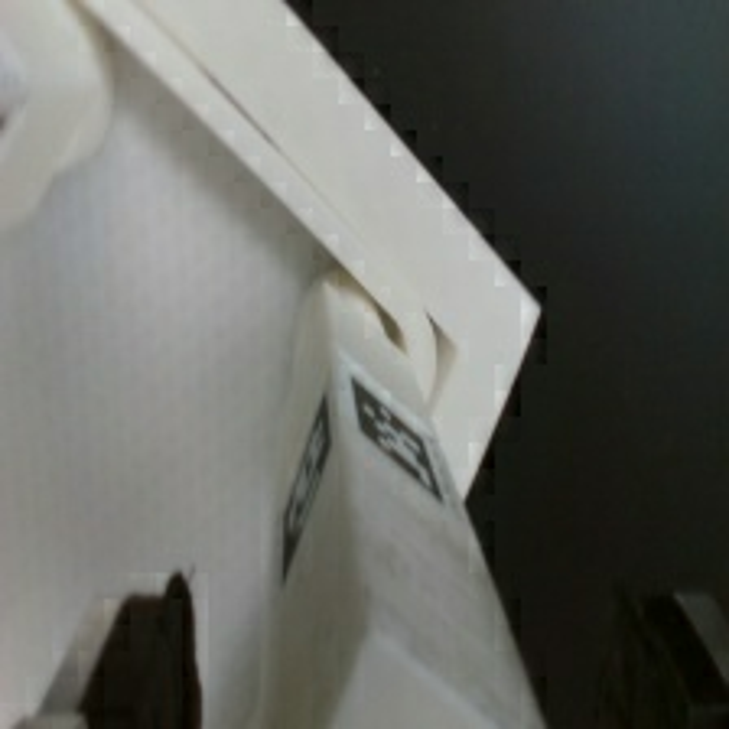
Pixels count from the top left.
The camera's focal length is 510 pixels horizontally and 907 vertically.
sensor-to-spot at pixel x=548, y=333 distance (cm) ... 20
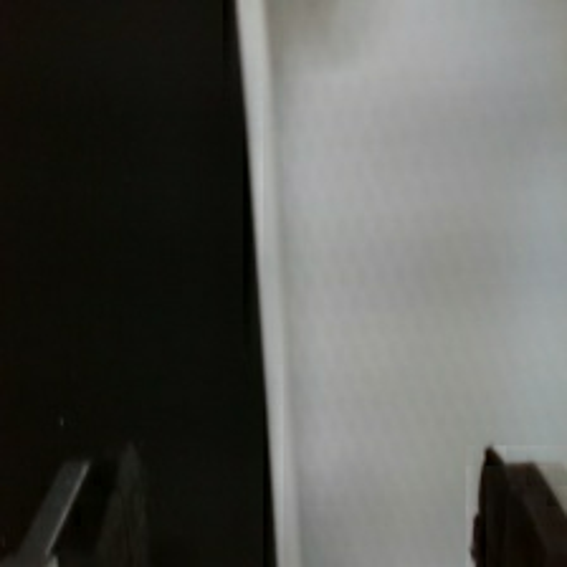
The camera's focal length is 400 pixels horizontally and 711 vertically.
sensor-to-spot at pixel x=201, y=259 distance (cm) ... 15
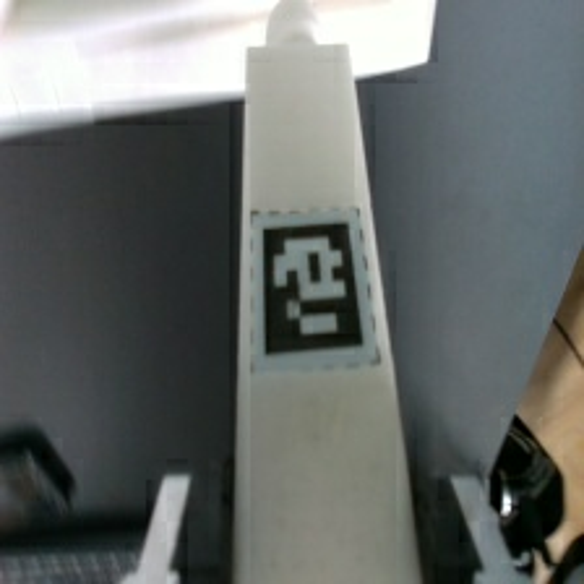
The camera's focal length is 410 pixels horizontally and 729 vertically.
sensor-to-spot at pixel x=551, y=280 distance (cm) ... 34
